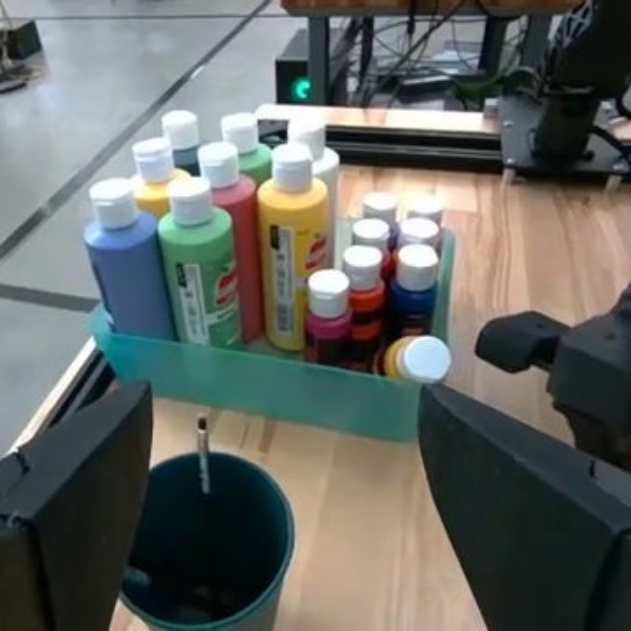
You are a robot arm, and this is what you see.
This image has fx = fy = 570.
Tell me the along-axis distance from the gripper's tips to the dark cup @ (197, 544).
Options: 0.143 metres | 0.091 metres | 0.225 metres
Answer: 0.143 metres
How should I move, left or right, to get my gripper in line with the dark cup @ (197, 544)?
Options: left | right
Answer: left
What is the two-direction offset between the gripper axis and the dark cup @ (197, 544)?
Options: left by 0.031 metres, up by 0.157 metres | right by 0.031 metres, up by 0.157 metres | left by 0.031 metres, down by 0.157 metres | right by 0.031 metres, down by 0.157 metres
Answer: left by 0.031 metres, down by 0.157 metres
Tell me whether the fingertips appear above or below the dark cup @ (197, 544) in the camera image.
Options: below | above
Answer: above
